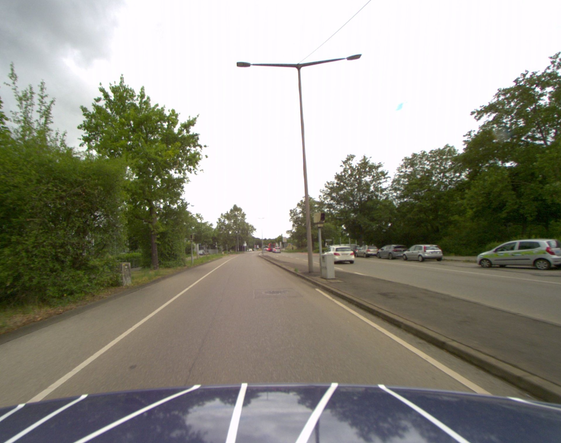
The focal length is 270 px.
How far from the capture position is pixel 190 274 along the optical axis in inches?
681

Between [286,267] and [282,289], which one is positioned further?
[286,267]

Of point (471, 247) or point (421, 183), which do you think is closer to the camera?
point (471, 247)

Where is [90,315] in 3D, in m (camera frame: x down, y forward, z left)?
(2.52, 6.38, 5.17)

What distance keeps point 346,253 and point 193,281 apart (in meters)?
12.9

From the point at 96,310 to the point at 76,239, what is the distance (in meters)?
2.28

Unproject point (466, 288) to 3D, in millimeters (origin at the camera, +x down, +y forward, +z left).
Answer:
(2552, 10685, -6731)

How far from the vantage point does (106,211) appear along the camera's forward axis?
839 cm

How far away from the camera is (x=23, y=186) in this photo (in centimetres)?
563

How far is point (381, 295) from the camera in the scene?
28.8 ft

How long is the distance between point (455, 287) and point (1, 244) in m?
14.1

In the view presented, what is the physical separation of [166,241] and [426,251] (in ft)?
69.5

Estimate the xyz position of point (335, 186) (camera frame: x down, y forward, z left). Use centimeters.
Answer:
(-537, 4586, -842)

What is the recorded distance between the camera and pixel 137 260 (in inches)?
1028

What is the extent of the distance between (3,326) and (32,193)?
3.07 meters

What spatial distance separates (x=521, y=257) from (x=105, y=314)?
772 inches

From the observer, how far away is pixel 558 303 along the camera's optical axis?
808 cm

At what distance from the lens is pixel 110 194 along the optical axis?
885cm

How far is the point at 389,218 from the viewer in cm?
4140

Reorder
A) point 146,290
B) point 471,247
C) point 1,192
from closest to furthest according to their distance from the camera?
point 1,192 → point 146,290 → point 471,247

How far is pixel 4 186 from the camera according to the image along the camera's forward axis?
5155mm

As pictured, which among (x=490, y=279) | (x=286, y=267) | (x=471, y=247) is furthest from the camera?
(x=471, y=247)

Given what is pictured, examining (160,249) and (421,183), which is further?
(421,183)
